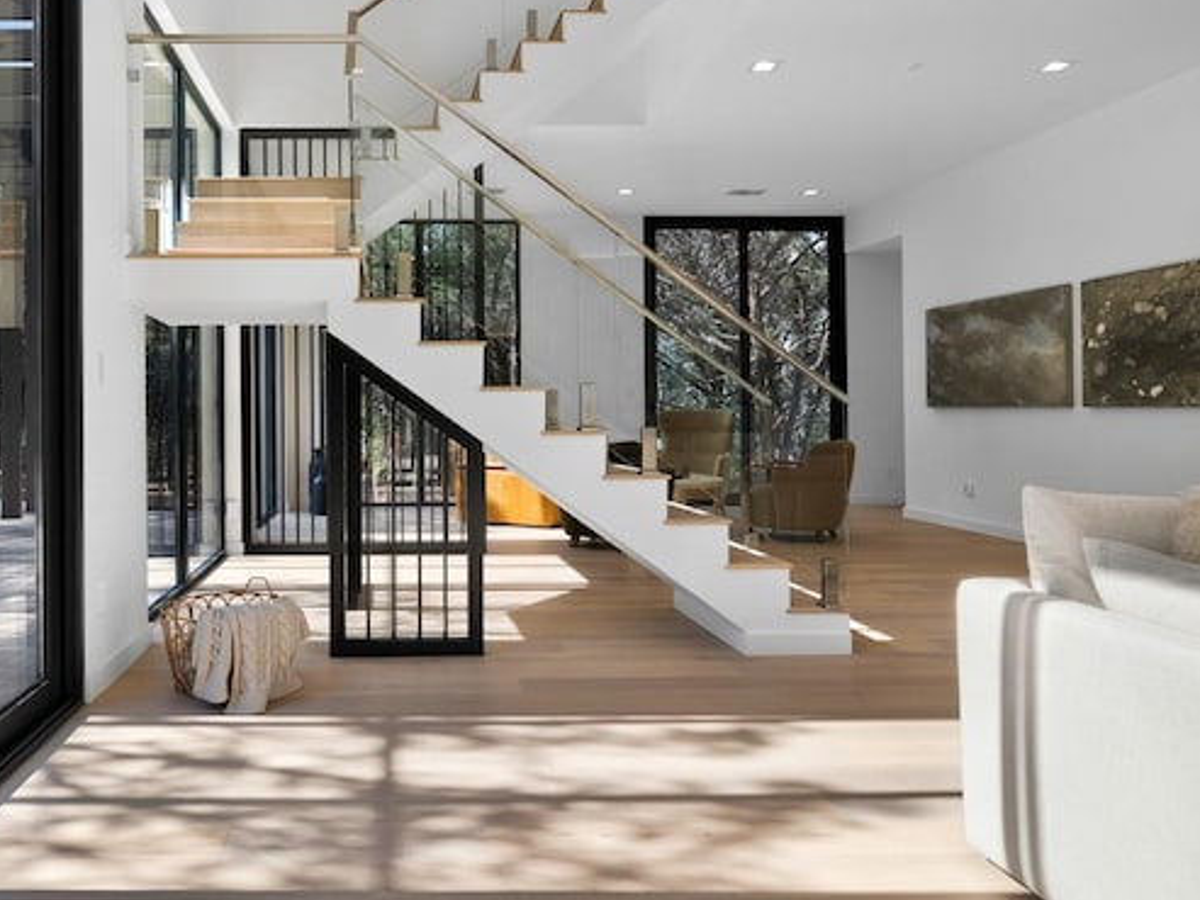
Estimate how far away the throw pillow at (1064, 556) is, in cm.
270.5
